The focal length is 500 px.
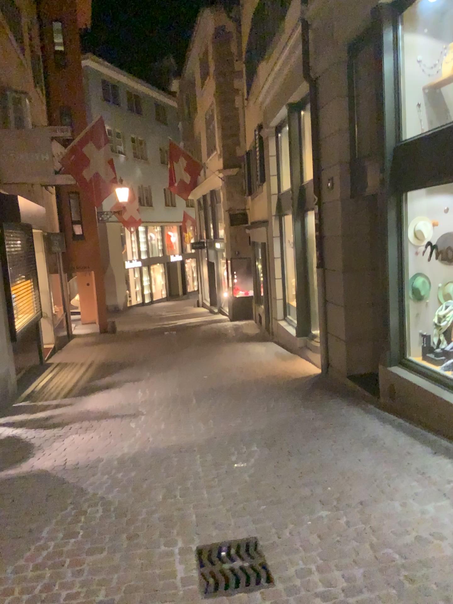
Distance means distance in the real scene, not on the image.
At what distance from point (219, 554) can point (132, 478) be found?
4.38 ft

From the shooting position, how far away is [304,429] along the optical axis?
4863 mm

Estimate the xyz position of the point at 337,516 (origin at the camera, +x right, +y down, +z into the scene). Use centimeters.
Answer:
(71, 140, 317)

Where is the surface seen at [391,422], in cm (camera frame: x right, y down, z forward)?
(161, 123, 488)

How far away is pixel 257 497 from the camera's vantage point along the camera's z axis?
11.6 ft

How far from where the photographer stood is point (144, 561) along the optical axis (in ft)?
9.28

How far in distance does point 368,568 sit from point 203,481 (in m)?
1.57

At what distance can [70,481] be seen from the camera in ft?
13.2

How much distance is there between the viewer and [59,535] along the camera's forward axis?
10.4ft

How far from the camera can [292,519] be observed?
3.19 meters

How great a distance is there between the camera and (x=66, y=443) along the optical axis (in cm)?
495

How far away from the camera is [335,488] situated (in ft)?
11.7

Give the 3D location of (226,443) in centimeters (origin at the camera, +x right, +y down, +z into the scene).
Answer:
(1, 139, 470)

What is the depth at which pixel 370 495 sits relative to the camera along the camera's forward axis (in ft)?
11.2
